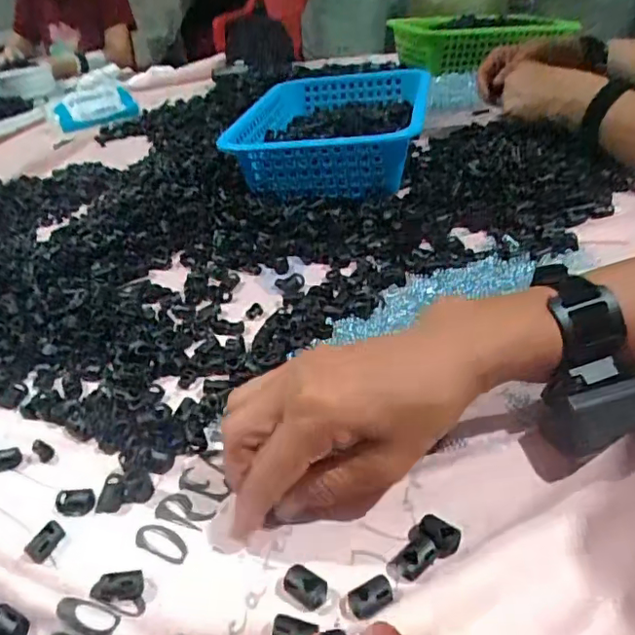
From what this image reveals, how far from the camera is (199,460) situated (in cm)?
33.7

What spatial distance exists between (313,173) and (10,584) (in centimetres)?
44.3

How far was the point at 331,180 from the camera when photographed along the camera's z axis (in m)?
0.58

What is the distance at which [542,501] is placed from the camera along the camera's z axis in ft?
0.93

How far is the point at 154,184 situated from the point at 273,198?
0.446 ft

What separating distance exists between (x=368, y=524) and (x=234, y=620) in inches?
3.14

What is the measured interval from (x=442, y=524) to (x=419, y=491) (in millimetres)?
22

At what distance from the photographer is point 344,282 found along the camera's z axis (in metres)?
0.46

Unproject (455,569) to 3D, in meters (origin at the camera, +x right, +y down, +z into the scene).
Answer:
(0.067, 0.122, 0.261)

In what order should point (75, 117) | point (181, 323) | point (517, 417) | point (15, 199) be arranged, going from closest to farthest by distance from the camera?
1. point (517, 417)
2. point (181, 323)
3. point (15, 199)
4. point (75, 117)

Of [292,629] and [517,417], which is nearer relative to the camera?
[292,629]

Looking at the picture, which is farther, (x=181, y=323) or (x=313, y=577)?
(x=181, y=323)

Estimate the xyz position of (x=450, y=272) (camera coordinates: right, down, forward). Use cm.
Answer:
(10.8, -3.7, 44.0)

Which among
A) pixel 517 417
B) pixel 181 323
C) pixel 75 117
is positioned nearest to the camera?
pixel 517 417

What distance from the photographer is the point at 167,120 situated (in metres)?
0.93

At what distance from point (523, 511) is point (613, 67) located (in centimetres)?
67.3

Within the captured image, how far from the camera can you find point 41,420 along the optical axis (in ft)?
1.24

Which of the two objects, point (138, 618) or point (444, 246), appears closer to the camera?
point (138, 618)

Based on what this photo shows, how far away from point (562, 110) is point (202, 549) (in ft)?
1.84

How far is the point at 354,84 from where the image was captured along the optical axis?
746 mm

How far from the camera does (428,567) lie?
0.861 feet

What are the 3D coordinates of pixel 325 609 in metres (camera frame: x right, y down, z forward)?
(0.004, 0.136, 0.252)

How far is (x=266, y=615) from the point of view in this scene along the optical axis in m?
0.25
